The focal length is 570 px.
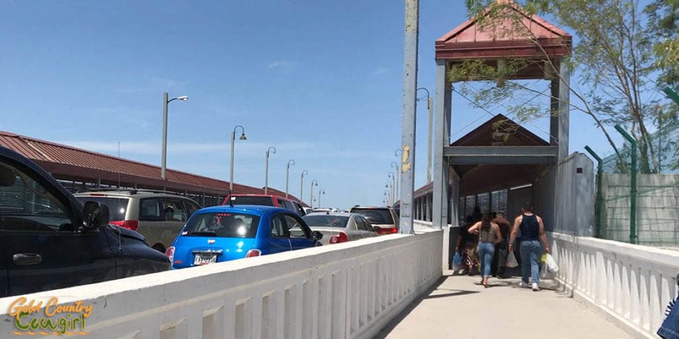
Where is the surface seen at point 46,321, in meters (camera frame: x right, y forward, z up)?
(-1.04, 2.04, -0.54)

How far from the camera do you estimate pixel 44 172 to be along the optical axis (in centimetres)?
419

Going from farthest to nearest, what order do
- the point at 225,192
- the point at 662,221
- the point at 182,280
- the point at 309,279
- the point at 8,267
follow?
the point at 225,192
the point at 662,221
the point at 309,279
the point at 8,267
the point at 182,280

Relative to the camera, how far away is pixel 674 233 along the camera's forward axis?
9.17 meters

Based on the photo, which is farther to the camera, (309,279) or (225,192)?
(225,192)

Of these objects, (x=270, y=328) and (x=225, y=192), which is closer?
(x=270, y=328)

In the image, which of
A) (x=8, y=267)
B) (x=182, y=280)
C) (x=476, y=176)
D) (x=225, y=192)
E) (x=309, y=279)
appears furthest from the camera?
(x=225, y=192)

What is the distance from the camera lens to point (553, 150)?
1461cm

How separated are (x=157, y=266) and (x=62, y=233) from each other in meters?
1.21

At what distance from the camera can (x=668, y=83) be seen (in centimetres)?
1400

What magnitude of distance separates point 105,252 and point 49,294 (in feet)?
7.50

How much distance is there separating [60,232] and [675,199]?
8.74 meters

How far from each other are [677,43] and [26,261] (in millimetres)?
11369

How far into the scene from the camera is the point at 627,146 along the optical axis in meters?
9.59

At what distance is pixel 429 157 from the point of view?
33.3m

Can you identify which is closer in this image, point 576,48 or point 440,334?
point 440,334

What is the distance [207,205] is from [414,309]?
27394mm

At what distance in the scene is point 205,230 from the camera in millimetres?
8734

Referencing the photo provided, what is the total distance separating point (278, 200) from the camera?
59.0 ft

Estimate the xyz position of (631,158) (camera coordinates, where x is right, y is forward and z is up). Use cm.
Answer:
(480, 942, 18)

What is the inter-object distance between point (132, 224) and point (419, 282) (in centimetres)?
531

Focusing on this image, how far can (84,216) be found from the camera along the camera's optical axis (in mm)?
4195

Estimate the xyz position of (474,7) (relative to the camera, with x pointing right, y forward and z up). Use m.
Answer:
(3.35, 14.23, 4.02)
